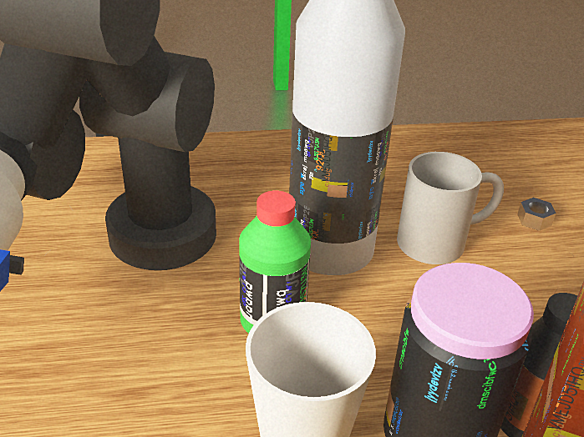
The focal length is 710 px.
Question: Say the depth of the mug at 442,211.
Answer: 65.6 centimetres

Question: Determine whether the nut at 536,213 is positioned at a distance of less than 40 centimetres from the camera. (yes/no)
Answer: No

Question: Give me the range from the camera to the cup at 307,368.
Answer: 51.9 centimetres

Question: How far is the mug at 442,211 from the bottle at 272,258?
Answer: 19.0 centimetres

